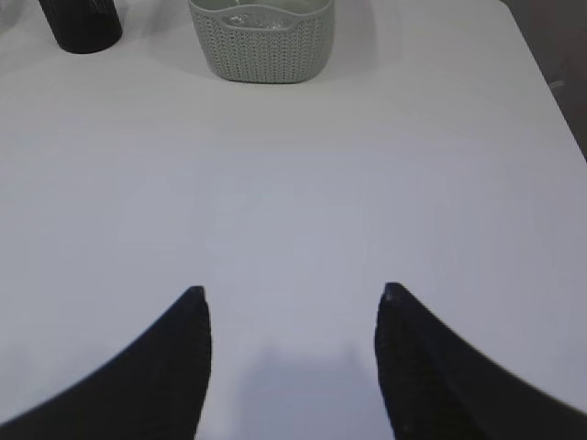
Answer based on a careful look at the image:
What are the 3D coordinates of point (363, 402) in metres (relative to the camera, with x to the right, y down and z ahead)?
(0.047, 0.137, 0.310)

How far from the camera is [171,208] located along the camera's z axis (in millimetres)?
407

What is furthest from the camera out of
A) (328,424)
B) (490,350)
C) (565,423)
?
(490,350)

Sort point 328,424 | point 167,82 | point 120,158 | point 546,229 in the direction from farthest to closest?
point 167,82 → point 120,158 → point 546,229 → point 328,424

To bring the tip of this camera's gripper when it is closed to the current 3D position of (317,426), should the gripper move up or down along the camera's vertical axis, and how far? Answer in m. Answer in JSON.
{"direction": "down", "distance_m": 0.123}

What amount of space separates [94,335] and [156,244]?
0.278ft

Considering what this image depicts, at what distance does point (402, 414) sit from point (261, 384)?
0.237 m

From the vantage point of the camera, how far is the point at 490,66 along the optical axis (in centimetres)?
53.8

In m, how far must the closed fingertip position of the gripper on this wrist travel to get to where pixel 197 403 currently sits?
0.034

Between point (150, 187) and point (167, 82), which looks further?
point (167, 82)

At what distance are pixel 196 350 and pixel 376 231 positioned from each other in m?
0.307

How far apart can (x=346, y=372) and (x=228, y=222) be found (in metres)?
0.161

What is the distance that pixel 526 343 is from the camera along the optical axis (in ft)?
1.103

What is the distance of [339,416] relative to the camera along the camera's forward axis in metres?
0.305

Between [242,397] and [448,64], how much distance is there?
1.428 feet

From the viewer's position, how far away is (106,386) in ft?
0.242

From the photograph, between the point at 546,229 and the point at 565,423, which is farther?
the point at 546,229

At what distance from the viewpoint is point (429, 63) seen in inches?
21.31

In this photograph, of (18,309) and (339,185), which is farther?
(339,185)

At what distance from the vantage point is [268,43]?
1.511 feet

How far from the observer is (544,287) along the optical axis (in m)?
0.364

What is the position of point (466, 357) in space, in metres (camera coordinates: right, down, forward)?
(0.031, 0.028, 0.083)

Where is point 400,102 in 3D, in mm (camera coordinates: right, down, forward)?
(116, -112, 500)

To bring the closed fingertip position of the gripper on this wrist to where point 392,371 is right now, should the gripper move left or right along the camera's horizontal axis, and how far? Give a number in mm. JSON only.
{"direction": "right", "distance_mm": 24}

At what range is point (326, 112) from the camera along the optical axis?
19.23 inches

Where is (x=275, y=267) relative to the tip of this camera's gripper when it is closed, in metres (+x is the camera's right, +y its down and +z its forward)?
(-0.016, 0.028, 0.252)

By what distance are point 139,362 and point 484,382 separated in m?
0.059
